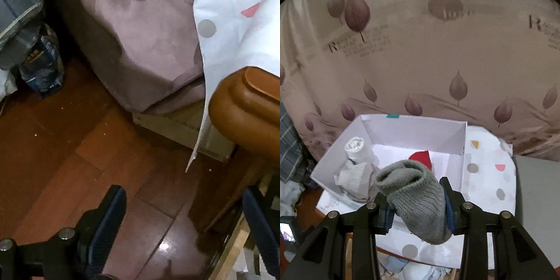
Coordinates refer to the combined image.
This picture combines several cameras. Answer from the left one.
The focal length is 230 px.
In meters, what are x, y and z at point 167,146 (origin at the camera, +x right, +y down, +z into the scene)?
(0.079, 0.017, 0.640)

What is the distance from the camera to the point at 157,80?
46.2 cm

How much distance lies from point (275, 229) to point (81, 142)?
2.159ft

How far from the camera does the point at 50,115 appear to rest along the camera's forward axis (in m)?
0.76

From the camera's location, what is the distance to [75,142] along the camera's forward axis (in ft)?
2.26

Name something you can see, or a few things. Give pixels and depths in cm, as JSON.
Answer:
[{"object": "wooden floor", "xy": [48, 153], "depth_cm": 68.3}]

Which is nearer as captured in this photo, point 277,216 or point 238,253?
point 277,216

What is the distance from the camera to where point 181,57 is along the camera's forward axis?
0.43 meters

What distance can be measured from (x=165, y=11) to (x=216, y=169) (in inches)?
16.57

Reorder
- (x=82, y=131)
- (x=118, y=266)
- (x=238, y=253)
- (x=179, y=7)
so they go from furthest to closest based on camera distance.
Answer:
(x=82, y=131), (x=118, y=266), (x=179, y=7), (x=238, y=253)

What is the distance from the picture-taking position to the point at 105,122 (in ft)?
2.34

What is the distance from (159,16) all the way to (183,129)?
0.924ft

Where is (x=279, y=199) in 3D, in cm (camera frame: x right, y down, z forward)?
(19.0, 8.7, 26.3)

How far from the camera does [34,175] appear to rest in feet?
2.13

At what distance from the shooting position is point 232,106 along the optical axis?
0.10 m

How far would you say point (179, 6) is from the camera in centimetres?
40.3

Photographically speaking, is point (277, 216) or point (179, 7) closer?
point (277, 216)

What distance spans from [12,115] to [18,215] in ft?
1.30
